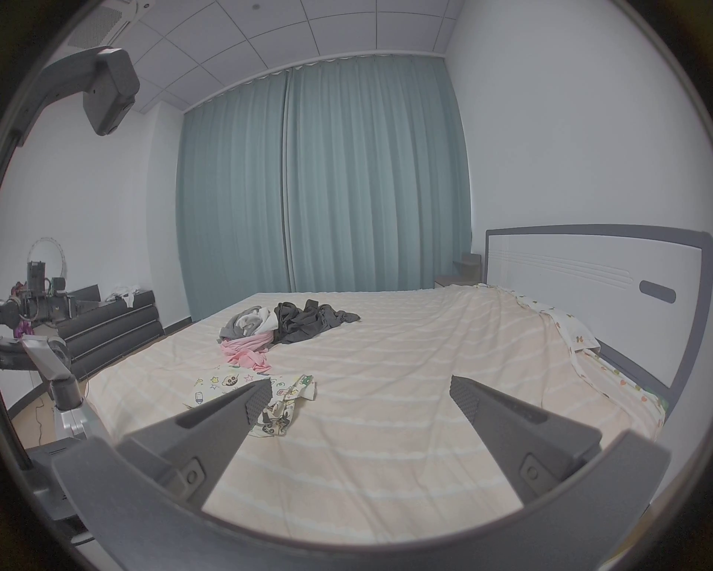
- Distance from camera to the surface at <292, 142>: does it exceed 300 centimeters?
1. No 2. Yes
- 1
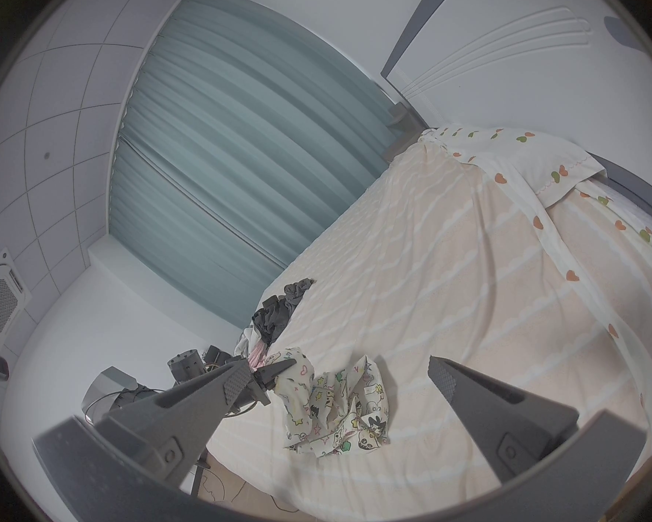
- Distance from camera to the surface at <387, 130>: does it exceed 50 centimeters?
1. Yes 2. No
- 1
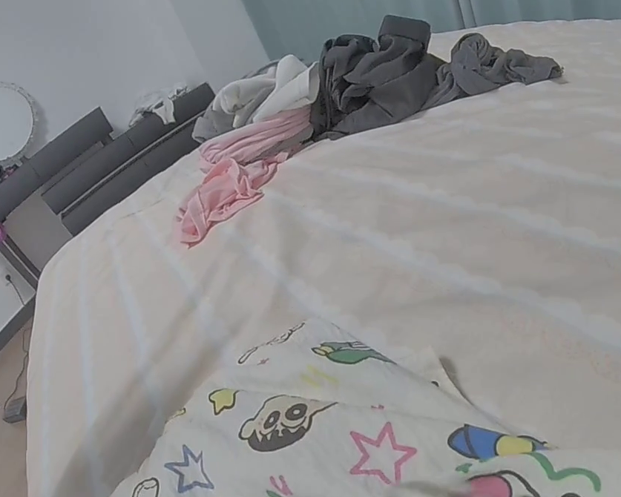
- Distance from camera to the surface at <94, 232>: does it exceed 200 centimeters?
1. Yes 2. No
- 2
